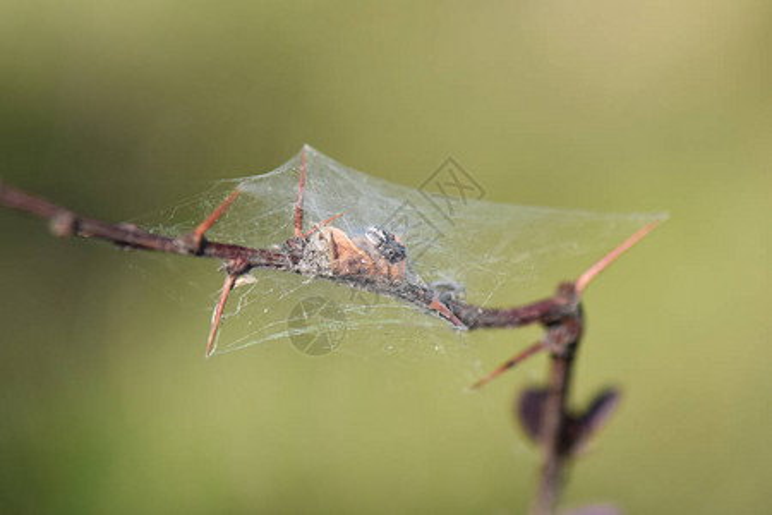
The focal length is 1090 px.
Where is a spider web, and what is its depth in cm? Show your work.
Pixel: (428, 236)
Edges: (153, 229), (661, 215)
Apparent span = sqrt((661 - 153)**2 + (229 - 215)**2) = 508 px
Real span ~ 5.8 cm
Depth = focal length * real span / apparent span = 1090 * 5.8 / 508 = 12.4 cm
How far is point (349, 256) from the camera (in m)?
0.09
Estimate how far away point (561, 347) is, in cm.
10.2
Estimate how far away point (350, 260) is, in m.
0.09
